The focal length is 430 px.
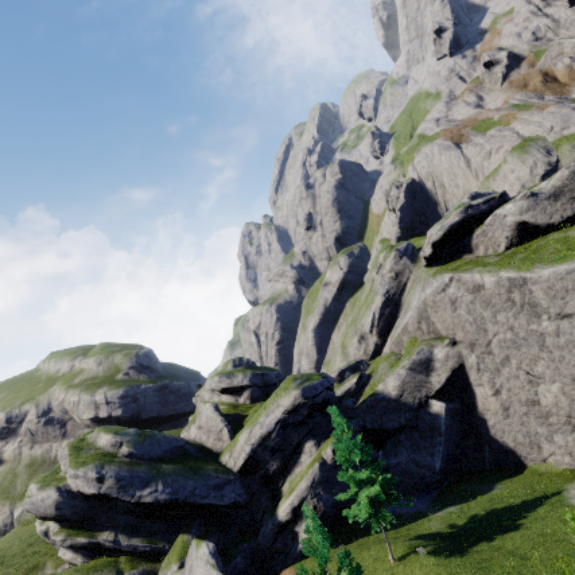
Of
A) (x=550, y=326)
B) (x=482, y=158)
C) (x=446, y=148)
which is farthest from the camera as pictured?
(x=446, y=148)

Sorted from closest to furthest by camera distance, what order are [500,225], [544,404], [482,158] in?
[544,404] → [500,225] → [482,158]

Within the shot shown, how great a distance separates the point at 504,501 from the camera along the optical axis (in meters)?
34.4

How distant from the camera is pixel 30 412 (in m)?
61.5

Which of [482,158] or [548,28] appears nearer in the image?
[482,158]

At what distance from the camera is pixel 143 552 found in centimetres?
3483

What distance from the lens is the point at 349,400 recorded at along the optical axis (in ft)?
135

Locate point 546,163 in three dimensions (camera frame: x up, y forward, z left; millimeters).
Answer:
(14598, 52346, -30029)

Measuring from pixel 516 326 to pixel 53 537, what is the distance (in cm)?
4197

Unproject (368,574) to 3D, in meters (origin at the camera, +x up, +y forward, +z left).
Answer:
(-19.49, 30.41, -5.34)

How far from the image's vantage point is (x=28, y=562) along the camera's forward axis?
38.0 metres

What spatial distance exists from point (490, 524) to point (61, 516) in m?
33.3

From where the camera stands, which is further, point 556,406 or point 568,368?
point 556,406

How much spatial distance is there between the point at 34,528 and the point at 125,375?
22922 mm

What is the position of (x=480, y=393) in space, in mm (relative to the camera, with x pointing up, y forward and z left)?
(-9877, 41975, -17776)

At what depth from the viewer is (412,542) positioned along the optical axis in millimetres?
31570

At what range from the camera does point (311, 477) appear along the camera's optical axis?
3552 centimetres

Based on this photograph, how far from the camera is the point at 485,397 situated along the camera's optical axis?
41.7 metres

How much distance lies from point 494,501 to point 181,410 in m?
41.8

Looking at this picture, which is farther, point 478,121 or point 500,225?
point 478,121

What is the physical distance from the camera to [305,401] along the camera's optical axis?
37.5 meters

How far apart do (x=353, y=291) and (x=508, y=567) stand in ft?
174

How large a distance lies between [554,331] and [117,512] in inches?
1478
